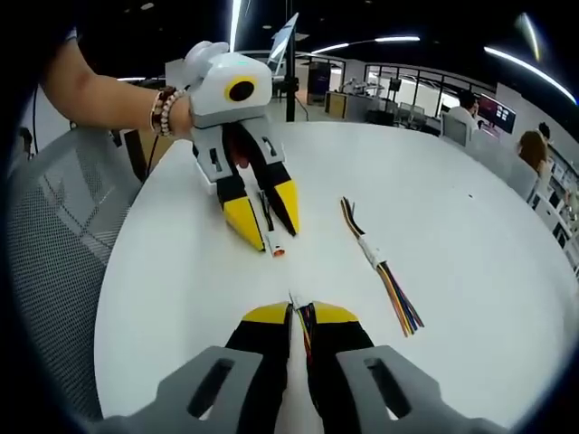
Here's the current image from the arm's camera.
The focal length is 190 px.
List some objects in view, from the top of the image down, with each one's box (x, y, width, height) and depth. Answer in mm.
beaded bracelet: [150, 86, 35, 51]; 149 mm
gray mesh chair: [384, 99, 14, 15]; 3634 mm
gray mesh chair: [395, 102, 17, 23]; 3535 mm
gray mesh chair: [410, 106, 16, 23]; 3458 mm

